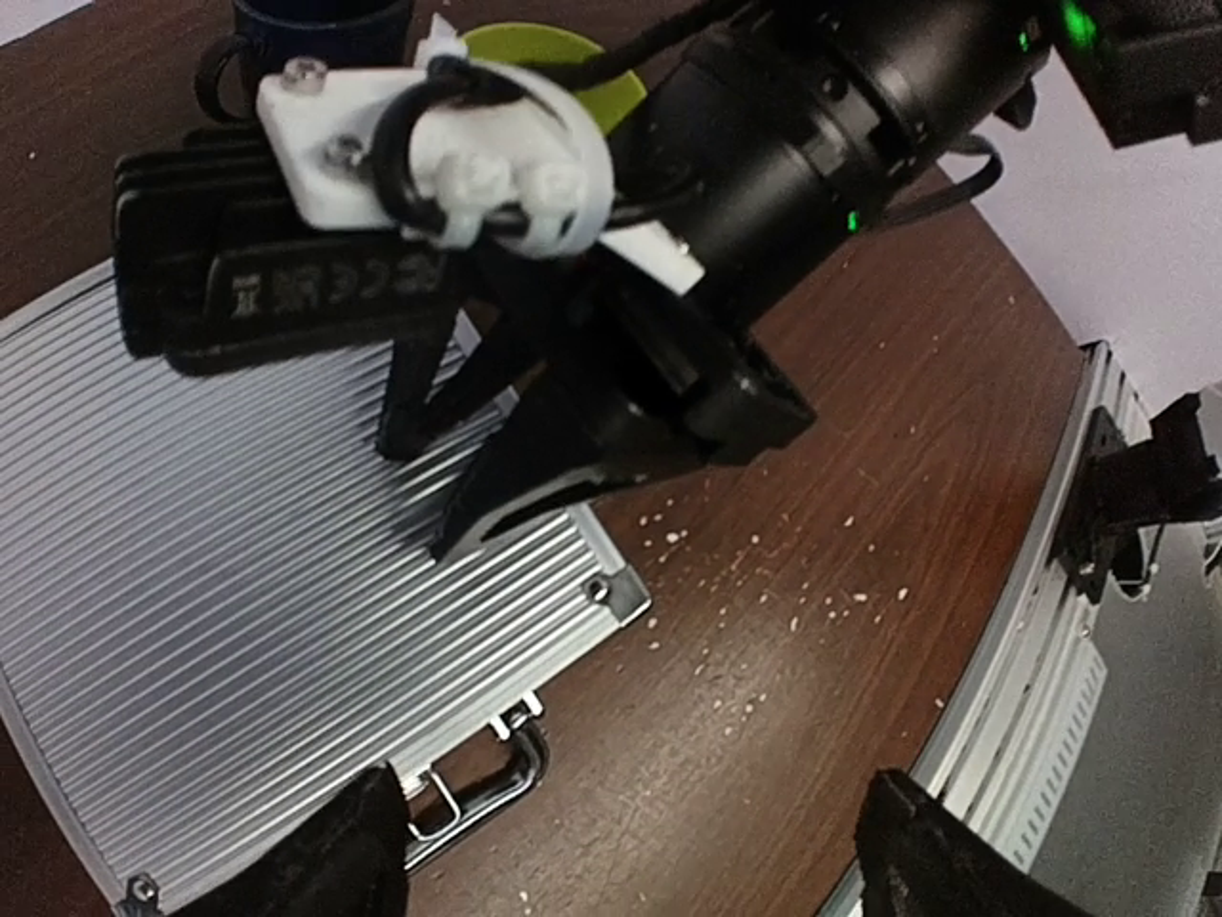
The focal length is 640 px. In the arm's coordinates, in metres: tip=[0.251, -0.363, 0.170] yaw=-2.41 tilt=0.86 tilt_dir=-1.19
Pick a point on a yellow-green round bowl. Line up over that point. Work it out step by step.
Yellow-green round bowl: at (503, 42)
Where the gripper would land: (482, 748)
Offset right in the picture ≈ -0.036 m (measured parallel to the ground, though from here the point appears right of the landing spot)
Offset up in the picture ≈ 0.335 m
Picture right, in the arm's axes = (cos(yaw), sin(yaw)) = (cos(-2.41), sin(-2.41)) = (-0.744, -0.668)
Picture up, in the arm's axes = (-sin(yaw), cos(yaw)) = (0.668, -0.744)
Move = offset right · picture right + offset up · picture up = -0.036 · (-0.744, -0.668) + 0.335 · (0.668, -0.744) = (0.251, -0.225) m
Target = tip + move = (0.251, -0.363) + (0.251, -0.225) = (0.502, -0.588) m
Length of the move = √(0.251² + (-0.225)²) = 0.337 m
Lined up before the move (within 0.02 m)? 0.337 ≥ 0.02, so no
